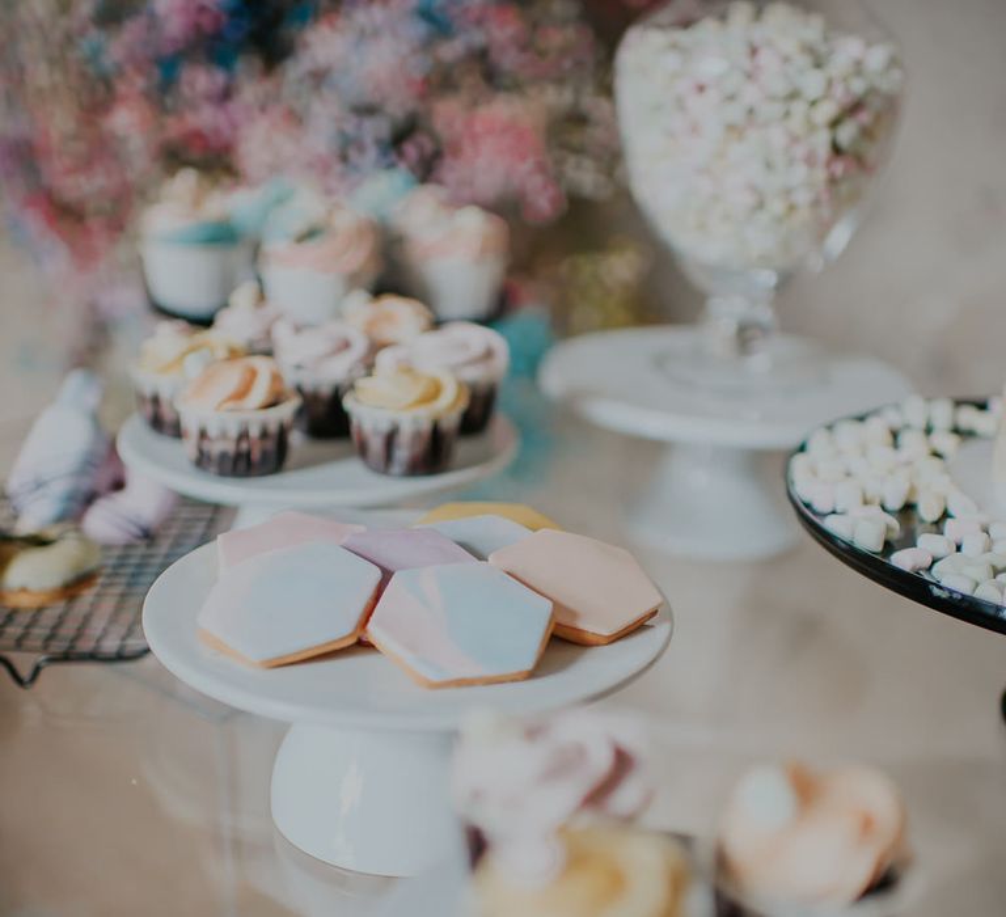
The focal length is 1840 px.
I'm wondering how far the hexagon cookie at (461,625) is from the cupcake at (193,248).
around 16 inches
Say the depth of the cupcake wrapper at (240,439).
around 33 inches
Distance, the pink frosting swirl at (546,781) to the cupcake wrapper at (240,439)?
around 13 inches
